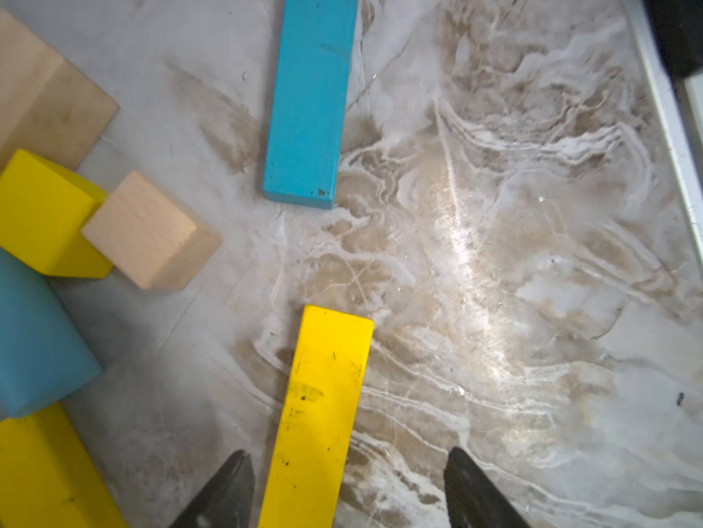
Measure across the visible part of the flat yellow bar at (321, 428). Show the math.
True size: about 2.9 cm
Opposite edges: (280, 419), (351, 435)
Size in pixels = sqrt((351 - 280)^2 + (435 - 419)^2) = 73 px
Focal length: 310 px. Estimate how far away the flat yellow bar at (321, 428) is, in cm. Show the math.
Depth = focal length * true size / size in pixels = 310 * 2.9 / 73 = 12.3 cm
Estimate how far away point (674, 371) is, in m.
0.15
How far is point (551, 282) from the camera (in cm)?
14.4
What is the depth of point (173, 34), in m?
0.14
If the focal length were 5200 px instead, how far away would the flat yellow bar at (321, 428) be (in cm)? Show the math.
Depth = focal length * true size / size in pixels = 5200 * 2.9 / 73 = 206.6 cm
